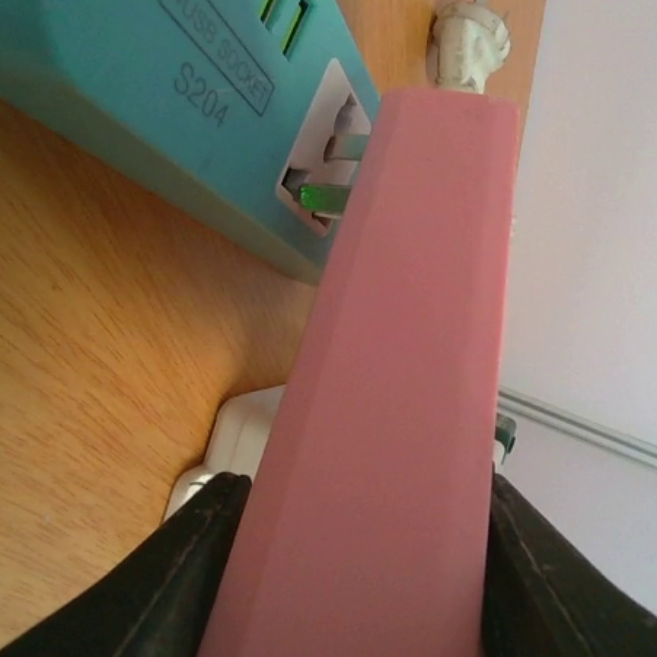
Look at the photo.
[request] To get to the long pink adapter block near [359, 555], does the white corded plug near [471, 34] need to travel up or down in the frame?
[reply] Down
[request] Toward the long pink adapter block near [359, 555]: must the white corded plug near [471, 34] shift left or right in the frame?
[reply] Left
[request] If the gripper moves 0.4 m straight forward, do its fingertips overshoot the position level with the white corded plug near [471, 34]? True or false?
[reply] True
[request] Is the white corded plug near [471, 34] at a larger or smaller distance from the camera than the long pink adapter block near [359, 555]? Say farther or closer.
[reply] Farther
